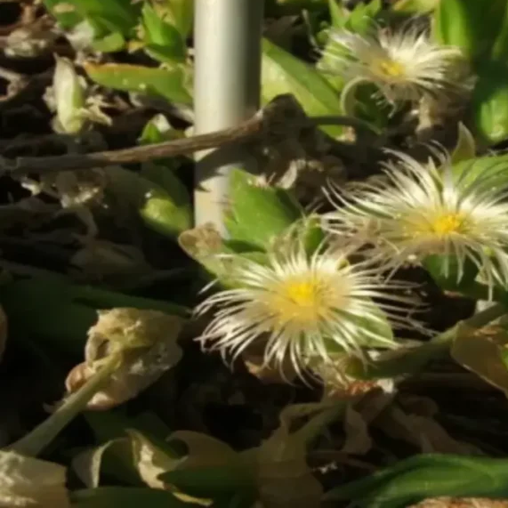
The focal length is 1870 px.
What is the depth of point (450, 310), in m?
0.268
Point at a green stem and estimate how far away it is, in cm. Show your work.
Position in the image: (426, 350)
Endpoints: (361, 376), (504, 310)
Apparent size = √((504 - 361)² + (376 - 310)²) = 157 px
Physical size ≈ 2.1 cm
Distance = focal length × physical size / apparent size = 1870 × 2.1 / 157 = 25.0 cm
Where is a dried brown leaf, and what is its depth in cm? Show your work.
Position in the image: (130, 347)
Endpoints: (68, 393), (175, 316)
Apparent size = √((175 - 68)² + (393 - 316)²) = 132 px
Physical size ≈ 1.7 cm
Distance = focal length × physical size / apparent size = 1870 × 1.7 / 132 = 24.1 cm
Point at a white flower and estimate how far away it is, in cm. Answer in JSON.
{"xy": [447, 218], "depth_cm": 25.4}
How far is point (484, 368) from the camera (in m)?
0.246
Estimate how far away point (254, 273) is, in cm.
25.0
